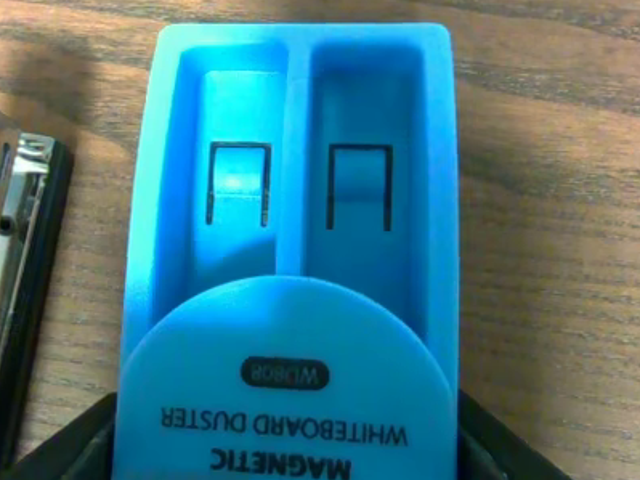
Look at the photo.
Find the depth of the point at <600, 317>.
=> 102 millimeters
Next, the distance between the point at <510, 366> and the point at <251, 350>.
=> 54 millimeters
Could you estimate how far the point at <251, 350> is from the camera?
=> 74 millimeters
How far back from the lens is the point at <525, 151>?
=> 107 millimeters
depth from camera for the point at <124, 162>
=> 108 millimeters
